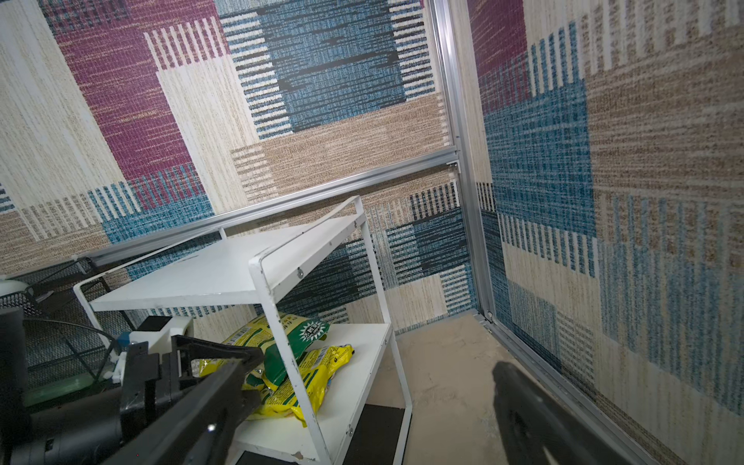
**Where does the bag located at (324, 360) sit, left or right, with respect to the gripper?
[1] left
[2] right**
1

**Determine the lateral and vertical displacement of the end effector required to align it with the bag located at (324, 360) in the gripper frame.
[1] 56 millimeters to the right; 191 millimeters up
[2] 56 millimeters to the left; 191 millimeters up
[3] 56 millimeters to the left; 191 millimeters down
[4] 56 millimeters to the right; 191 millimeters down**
3

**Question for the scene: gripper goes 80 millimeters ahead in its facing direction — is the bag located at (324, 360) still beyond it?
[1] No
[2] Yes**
2

